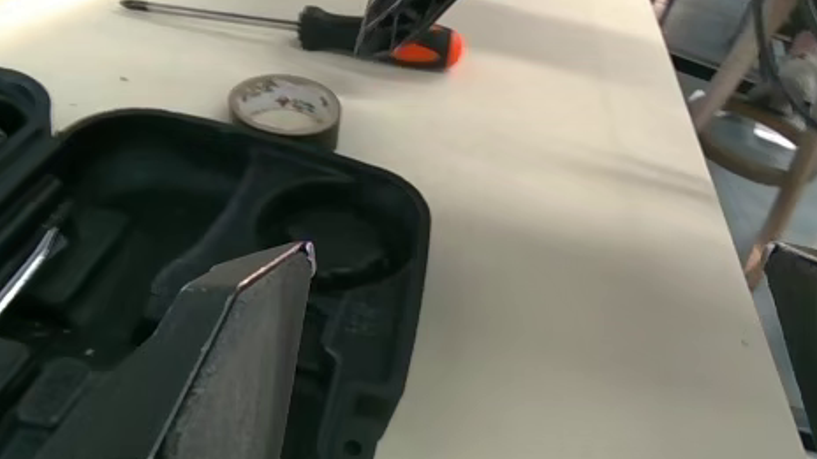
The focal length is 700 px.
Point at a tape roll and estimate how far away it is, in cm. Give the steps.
Pixel: (296, 108)
Endpoints: (232, 90), (341, 121)
Apparent span = √((341 − 232)² + (121 − 90)²) = 113 px
Physical span ≈ 5.4 cm
Distance from the camera = focal length × physical span ÷ apparent span = 700 × 5.4 ÷ 113 = 33.5 cm
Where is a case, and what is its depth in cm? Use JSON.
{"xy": [139, 445], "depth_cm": 5.7}
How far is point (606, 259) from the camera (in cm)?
30.7
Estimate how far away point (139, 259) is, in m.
0.24
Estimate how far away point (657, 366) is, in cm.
26.6
